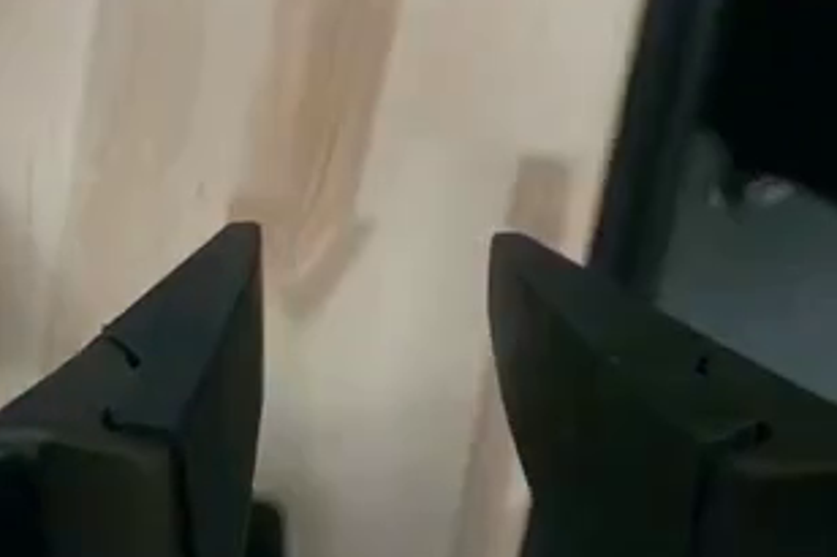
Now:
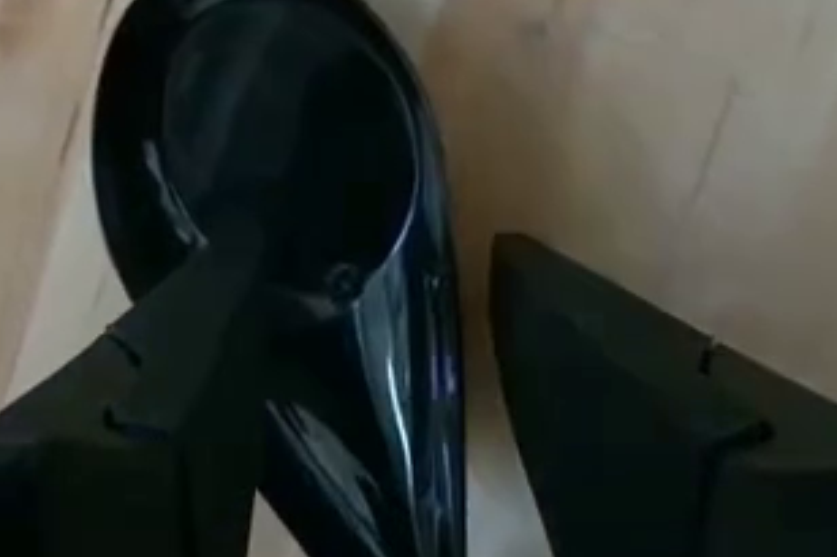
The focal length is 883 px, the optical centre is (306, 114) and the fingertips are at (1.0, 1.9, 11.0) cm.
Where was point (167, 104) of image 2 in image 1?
out of view
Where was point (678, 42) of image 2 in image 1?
[4, 144]
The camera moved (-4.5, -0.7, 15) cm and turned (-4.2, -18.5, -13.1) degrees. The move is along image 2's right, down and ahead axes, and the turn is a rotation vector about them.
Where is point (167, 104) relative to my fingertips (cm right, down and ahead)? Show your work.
Match in image 1: out of view, so can't triangulate
Depth by eye ≈ 11.9 cm
Right of the camera = (x - centre x) * depth / focal length = (167 - 306) * 11.9 / 883 = -1.9 cm
Down from the camera = (y - centre y) * depth / focal length = (104 - 114) * 11.9 / 883 = -0.1 cm
From the fingertips = (right, down, depth) - fingertips = (-1.9, -0.1, 11.9) - (1.0, 1.9, 11.0) = (-2.9, -2.0, 0.9) cm
Between the fingers? no
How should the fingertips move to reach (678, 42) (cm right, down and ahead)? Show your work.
Match in image 1: (4, 144)
Lens distortion: small
Without the rotation = (4, 144) rotated by (4.2, 18.5, 13.1) degrees = (306, 45)
Disparity in x = 306 - 678 = -372 px
Pixels from centre = 306 - 306 = 0 px
Depth = (focal length * move right - pixels from centre * move ahead) / disparity = (883 * (-4.5) - 0 * 15) / (-372) = (-3973.5 - 0) / (-372) = -3973.5 / (-372) = 10.7 cm
Right of the camera = (x - centre x) * depth / focal length = (678 - 306) * 10.7 / 883 = 4.5 cm
Down from the camera = (y - centre y) * depth / focal length = (42 - 114) * 10.7 / 883 = -0.9 cm
From the fingertips = (right, down, depth) - fingertips = (4.5, -0.9, 10.7) - (1.0, 1.9, 11.0) = (3.5, -2.8, -0.3) cm
Between the fingers? no
